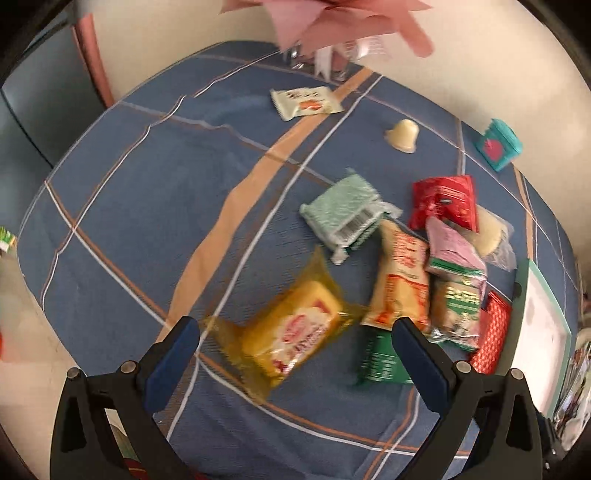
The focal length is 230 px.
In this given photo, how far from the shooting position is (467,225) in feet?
0.59

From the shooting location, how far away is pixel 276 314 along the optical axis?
0.14 meters

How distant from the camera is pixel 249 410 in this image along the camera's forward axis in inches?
5.86

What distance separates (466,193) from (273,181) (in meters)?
0.21

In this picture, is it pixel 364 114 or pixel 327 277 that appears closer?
pixel 327 277

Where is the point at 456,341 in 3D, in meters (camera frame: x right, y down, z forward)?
(0.144, 0.078, 0.153)

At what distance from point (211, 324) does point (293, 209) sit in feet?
0.42

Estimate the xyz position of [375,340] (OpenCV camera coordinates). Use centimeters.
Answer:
(6.4, 6.8, 16.2)

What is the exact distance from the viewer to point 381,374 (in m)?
0.15

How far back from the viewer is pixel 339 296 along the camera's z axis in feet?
0.52

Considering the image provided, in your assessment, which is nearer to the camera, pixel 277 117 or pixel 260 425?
pixel 260 425

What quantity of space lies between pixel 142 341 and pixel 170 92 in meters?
0.39

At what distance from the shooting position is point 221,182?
21.5 centimetres

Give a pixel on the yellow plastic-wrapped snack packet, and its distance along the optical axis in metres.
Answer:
[291,338], 0.137 metres

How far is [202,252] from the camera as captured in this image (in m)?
0.19

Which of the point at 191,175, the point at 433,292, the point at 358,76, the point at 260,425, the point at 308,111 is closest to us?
the point at 260,425

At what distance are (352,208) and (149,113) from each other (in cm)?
34.1

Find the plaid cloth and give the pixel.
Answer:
(129, 206)

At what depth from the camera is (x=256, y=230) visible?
0.20 metres
